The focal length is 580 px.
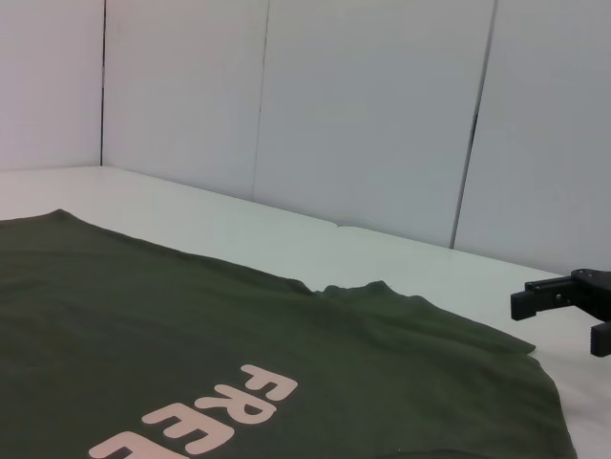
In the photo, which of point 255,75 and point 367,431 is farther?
point 255,75

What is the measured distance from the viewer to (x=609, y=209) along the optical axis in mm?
757

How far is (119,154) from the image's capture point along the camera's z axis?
1.220 meters

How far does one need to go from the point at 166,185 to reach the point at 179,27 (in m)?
0.293

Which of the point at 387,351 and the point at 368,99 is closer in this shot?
the point at 387,351

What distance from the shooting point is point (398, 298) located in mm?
605

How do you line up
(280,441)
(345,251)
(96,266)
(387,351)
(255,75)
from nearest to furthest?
(280,441) < (387,351) < (96,266) < (345,251) < (255,75)

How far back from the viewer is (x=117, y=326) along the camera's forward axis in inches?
18.93

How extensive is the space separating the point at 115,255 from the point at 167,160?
52.6cm

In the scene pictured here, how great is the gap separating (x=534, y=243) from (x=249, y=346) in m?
0.509

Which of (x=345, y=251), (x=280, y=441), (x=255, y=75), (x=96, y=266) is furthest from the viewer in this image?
(x=255, y=75)

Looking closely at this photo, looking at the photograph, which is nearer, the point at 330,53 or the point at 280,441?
the point at 280,441

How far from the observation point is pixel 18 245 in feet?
2.161

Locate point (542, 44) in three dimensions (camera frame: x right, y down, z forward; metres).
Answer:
(0.317, -0.246, 0.766)

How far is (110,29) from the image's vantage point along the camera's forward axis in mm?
1173

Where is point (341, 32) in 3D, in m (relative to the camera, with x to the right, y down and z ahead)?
(0.066, -0.314, 0.915)

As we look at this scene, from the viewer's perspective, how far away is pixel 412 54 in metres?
0.860

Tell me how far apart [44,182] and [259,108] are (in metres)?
0.393

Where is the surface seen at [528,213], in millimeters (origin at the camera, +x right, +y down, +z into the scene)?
(317, -26, 810)

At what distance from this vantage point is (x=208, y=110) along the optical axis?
42.56 inches

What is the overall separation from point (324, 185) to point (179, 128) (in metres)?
0.333

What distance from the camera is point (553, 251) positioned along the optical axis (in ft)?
2.632

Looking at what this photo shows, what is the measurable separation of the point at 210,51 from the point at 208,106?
0.320ft
